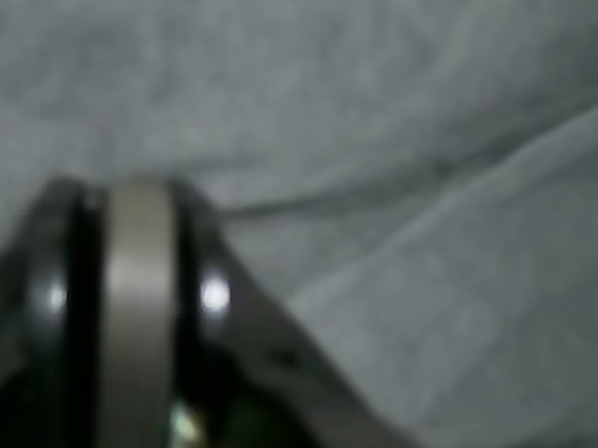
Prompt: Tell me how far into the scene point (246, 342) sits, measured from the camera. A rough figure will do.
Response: Close to 9 cm.

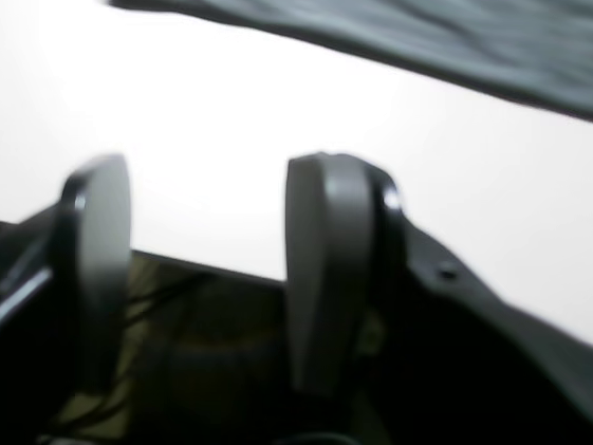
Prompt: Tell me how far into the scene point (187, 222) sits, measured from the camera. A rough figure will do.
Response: Close to 21 cm.

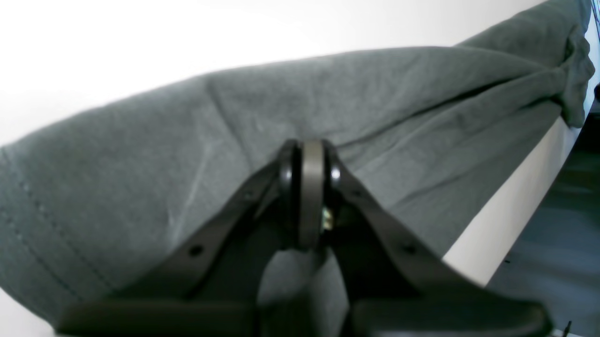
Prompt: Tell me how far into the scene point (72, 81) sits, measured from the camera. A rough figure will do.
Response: Close to 8 cm.

